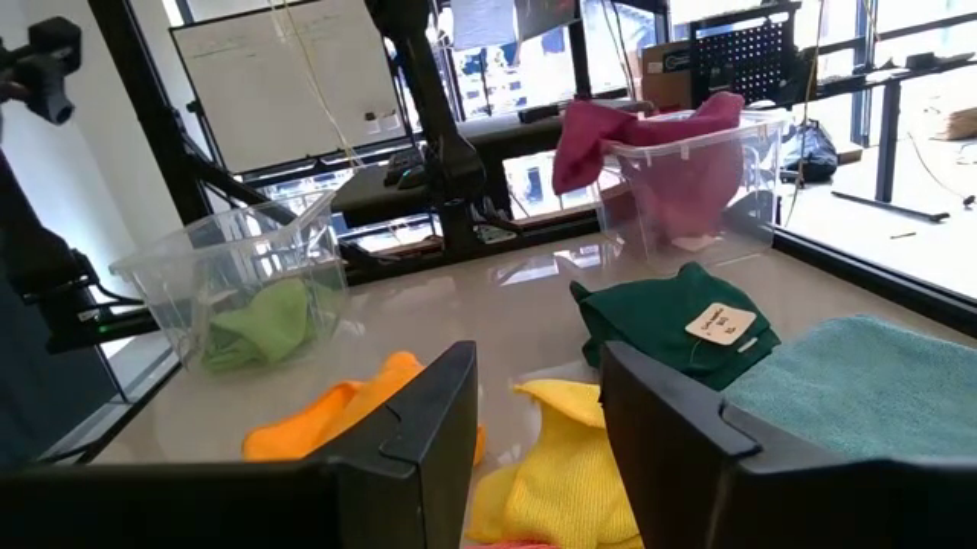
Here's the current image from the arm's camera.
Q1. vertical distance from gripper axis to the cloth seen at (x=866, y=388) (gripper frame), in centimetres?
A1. Down 11.2cm.

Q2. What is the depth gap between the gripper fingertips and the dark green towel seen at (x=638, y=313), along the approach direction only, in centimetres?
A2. 26.0cm.

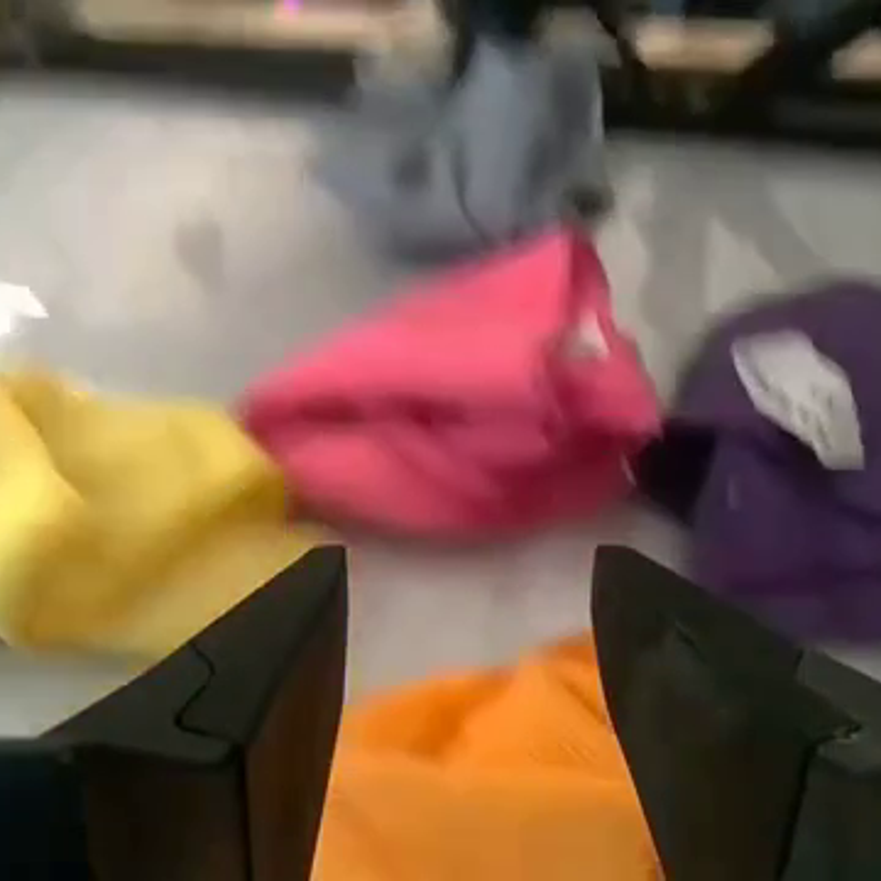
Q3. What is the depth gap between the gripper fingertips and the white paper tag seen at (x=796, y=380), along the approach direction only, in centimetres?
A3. 15.4cm.

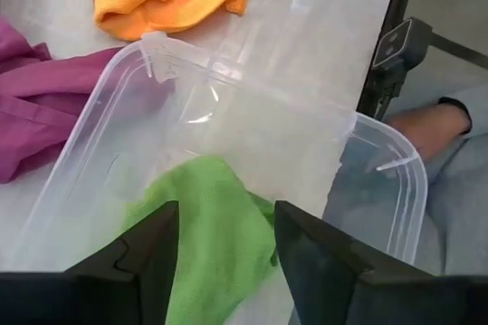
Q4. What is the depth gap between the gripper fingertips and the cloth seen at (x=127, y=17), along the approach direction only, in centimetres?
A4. 25.1cm.

